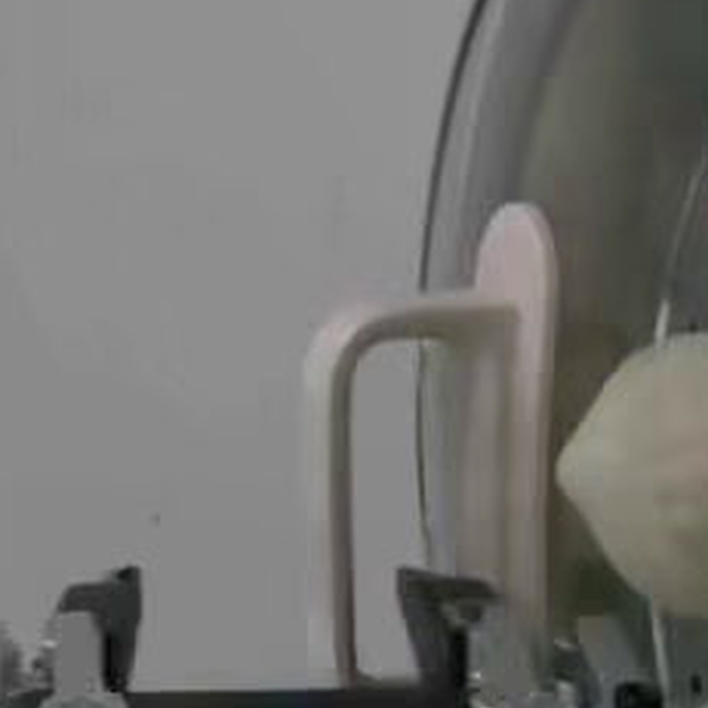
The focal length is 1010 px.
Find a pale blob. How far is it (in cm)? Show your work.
Pixel: (691, 450)
Edge pixels: (687, 337), (687, 614)
Size in the image = 614 - 337 = 277 px
Real size: about 7.3 cm
Depth = focal length * real size / size in the image = 1010 * 7.3 / 277 = 26.6 cm
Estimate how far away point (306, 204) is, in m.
0.497
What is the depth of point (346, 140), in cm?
49.5
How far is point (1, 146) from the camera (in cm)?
49.0
